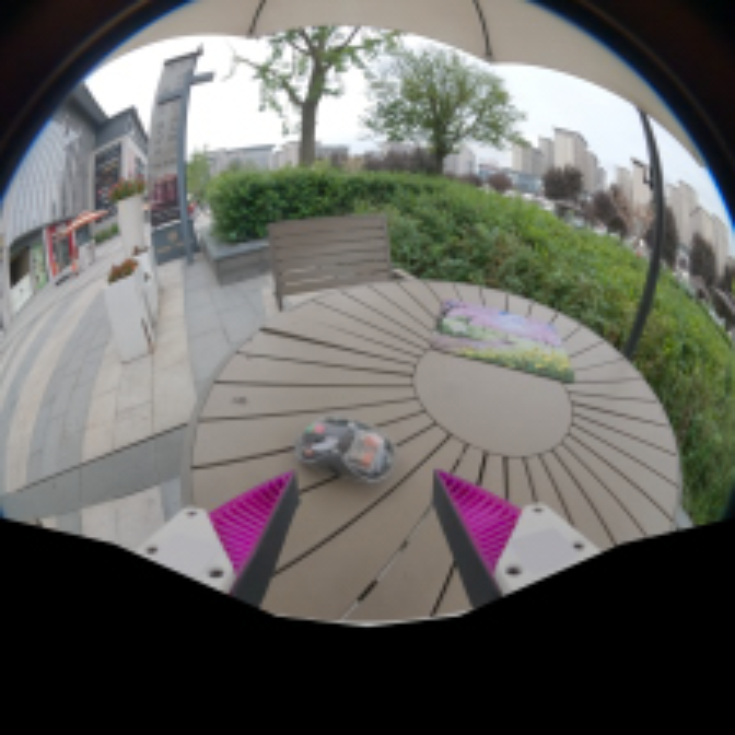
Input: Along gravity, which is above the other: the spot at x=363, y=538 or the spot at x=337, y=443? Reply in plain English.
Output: The spot at x=337, y=443 is higher.
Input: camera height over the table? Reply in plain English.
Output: It's 0.249 m up.
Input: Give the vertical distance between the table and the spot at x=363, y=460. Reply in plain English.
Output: Its height is 0.023 m.
